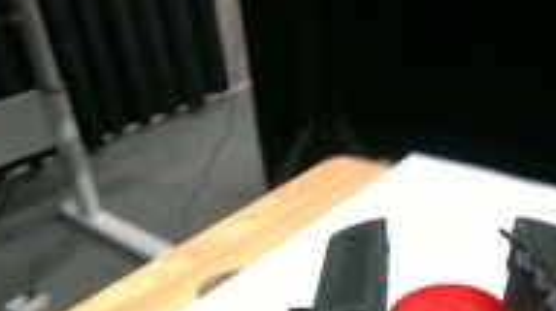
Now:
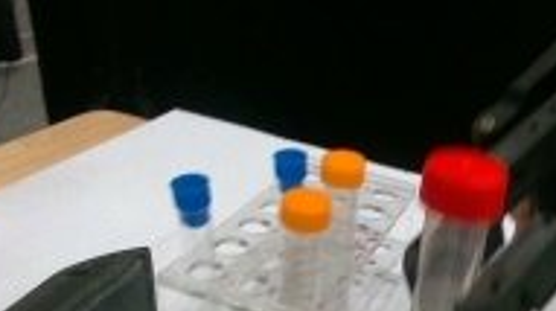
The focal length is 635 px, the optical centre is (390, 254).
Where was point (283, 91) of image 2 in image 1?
[487, 113]
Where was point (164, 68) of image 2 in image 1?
[366, 95]
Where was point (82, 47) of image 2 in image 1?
[291, 81]
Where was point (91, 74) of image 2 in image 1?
[299, 105]
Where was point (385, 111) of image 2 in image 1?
out of view
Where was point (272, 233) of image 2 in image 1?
out of view
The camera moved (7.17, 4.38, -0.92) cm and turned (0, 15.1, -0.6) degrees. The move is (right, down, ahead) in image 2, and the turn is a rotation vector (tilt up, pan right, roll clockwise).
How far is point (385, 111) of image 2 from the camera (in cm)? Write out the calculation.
Same point in image 1: out of view, so can't triangulate
Depth ≈ 107.7 cm
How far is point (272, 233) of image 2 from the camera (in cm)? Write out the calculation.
Same point in image 1: out of view, so can't triangulate
Depth ≈ 33.5 cm
